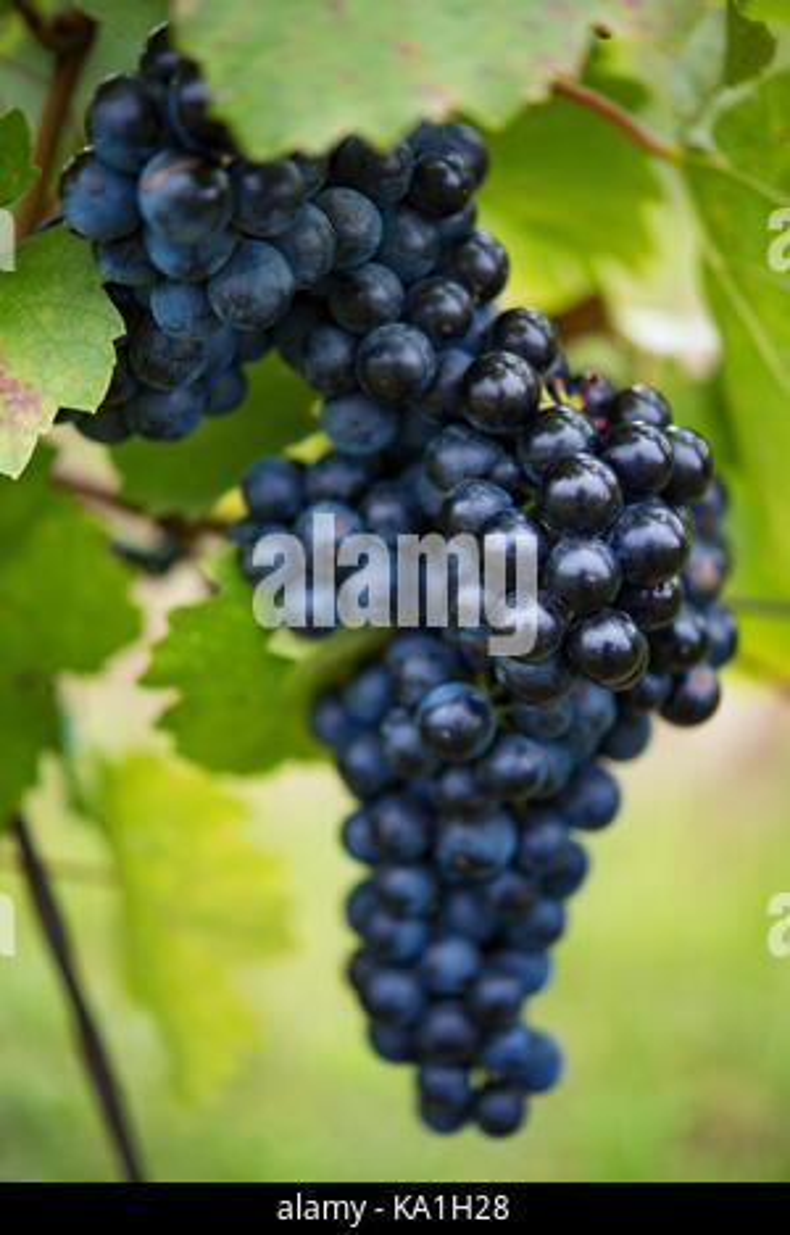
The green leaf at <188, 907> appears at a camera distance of 56.9cm.
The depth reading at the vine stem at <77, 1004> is 48.3cm.
